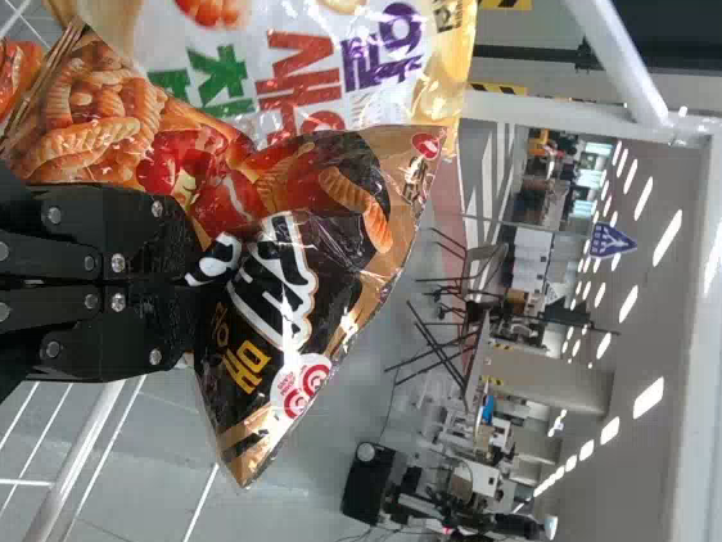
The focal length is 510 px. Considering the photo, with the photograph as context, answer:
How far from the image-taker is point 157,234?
0.476 ft

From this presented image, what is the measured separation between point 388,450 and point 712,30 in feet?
10.85

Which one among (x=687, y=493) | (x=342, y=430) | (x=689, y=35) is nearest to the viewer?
(x=687, y=493)

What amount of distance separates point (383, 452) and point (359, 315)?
13.233 ft

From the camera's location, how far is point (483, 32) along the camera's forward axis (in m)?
2.70

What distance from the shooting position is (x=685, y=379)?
0.26m

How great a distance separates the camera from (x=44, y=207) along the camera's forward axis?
112 mm

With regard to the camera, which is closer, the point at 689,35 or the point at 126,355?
the point at 126,355

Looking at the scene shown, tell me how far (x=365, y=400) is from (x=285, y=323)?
13.192 ft

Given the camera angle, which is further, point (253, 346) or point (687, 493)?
point (687, 493)

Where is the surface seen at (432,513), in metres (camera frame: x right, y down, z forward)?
(0.563, 1.917, 3.932)

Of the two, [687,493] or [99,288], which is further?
[687,493]

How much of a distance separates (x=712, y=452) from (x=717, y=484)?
1.5 cm

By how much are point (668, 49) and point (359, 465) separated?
10.846ft

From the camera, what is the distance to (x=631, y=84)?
1.023ft

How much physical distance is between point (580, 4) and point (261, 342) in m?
0.26

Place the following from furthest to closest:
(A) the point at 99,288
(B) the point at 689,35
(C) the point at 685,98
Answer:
(C) the point at 685,98
(B) the point at 689,35
(A) the point at 99,288

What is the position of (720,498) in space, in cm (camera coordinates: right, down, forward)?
(17.4, 11.1, 23.6)

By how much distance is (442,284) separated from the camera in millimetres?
5313

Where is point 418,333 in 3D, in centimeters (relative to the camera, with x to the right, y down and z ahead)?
(57.3, 62.6, 505.8)

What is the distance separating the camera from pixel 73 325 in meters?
0.12

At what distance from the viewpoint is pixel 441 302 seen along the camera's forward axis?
18.062ft

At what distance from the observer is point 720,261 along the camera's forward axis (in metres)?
0.28
